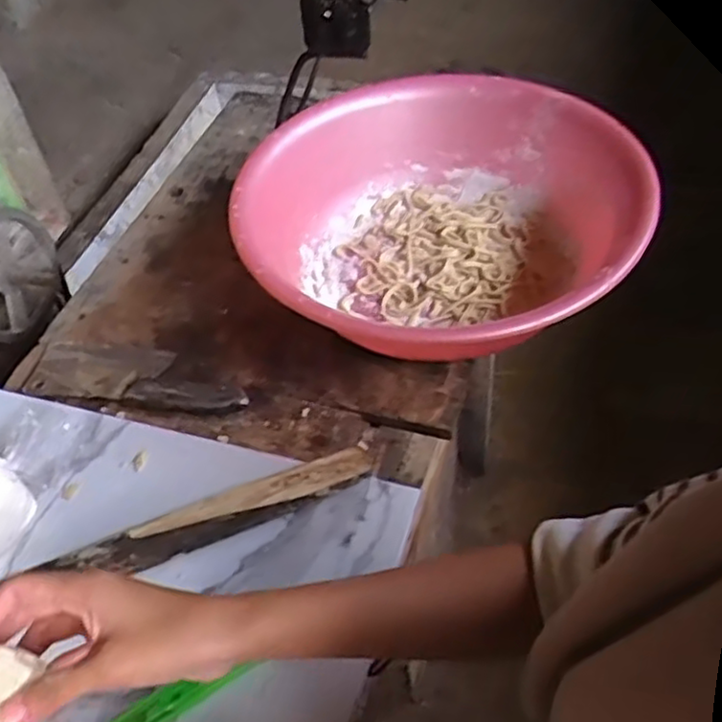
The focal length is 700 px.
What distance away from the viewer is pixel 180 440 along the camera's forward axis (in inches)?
25.39

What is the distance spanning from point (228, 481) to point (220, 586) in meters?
0.101

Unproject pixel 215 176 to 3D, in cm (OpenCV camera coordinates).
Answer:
(-19.4, -24.7, 94.3)

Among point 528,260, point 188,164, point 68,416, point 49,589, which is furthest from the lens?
point 188,164

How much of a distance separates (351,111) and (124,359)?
385 mm

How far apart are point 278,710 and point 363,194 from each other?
1.896ft

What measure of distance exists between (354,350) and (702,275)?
106.4 cm

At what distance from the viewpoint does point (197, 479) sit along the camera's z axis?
2.077 feet

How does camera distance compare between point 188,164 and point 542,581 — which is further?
point 188,164

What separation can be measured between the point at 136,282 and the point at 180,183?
18.4cm

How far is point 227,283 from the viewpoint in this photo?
0.801 m

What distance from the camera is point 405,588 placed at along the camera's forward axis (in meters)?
0.390

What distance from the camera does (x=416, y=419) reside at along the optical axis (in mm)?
667

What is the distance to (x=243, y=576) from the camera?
56.4cm

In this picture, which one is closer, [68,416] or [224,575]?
[224,575]

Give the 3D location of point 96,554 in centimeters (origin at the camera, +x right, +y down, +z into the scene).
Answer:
(-20.5, 15.0, 54.7)

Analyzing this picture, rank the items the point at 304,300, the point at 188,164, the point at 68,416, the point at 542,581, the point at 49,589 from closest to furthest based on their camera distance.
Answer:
the point at 49,589 → the point at 542,581 → the point at 304,300 → the point at 68,416 → the point at 188,164

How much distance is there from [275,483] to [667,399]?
1266 mm

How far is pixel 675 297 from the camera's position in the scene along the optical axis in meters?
1.476

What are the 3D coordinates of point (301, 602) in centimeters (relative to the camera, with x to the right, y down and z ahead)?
(-3.1, 12.5, 36.4)

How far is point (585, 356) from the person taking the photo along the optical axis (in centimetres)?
159.5

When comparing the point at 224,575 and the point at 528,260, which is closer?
the point at 224,575

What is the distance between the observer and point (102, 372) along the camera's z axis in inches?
28.53
